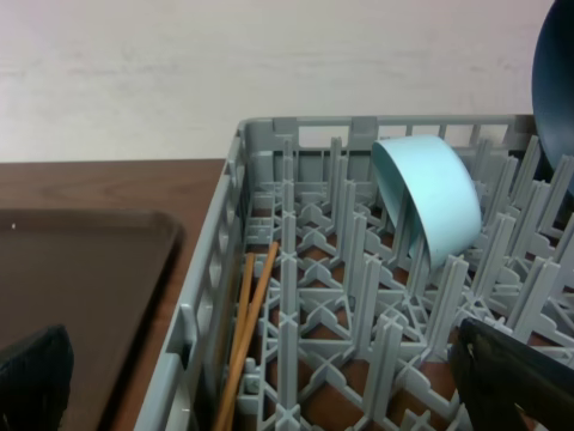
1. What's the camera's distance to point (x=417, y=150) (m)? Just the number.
0.306
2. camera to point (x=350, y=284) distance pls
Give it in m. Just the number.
0.331
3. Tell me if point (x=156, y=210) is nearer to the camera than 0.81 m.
yes
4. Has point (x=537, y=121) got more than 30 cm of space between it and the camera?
yes
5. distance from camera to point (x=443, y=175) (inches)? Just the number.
11.7
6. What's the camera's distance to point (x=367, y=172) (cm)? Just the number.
50.5
